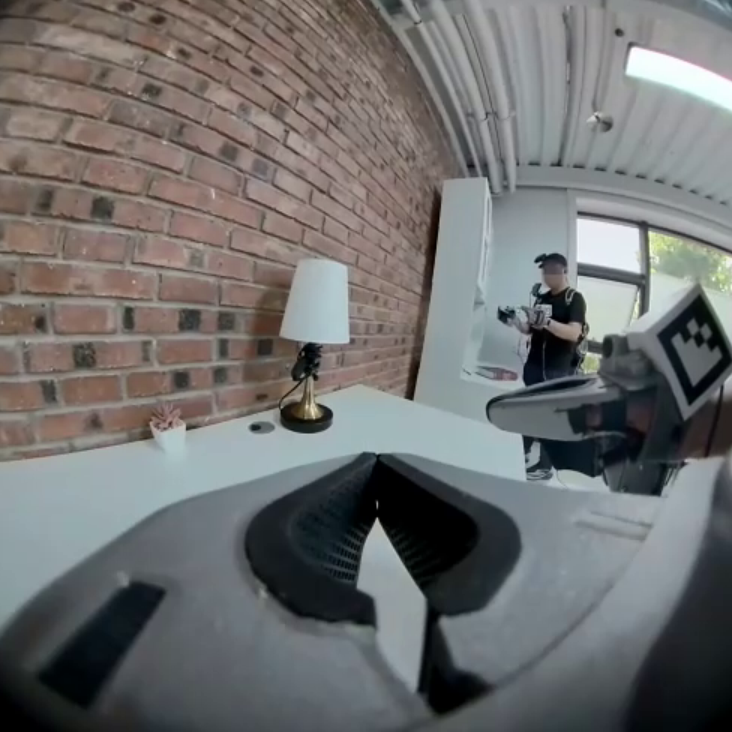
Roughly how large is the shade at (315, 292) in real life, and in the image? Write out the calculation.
Actual span ≈ 16.9 cm
Endpoints: (315, 260), (315, 341)
Span in the image = 341 − 260 = 81 px
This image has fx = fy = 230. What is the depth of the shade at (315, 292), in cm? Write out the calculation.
Distance from the camera = focal length × actual span / span in the image = 230 × 16.9 / 81 = 48.0 cm
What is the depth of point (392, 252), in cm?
95.3
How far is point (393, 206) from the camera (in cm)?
89.6
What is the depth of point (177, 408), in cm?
36.0
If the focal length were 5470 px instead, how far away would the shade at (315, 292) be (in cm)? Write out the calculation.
Distance from the camera = focal length × actual span / span in the image = 5470 × 16.9 / 81 = 1141.3 cm
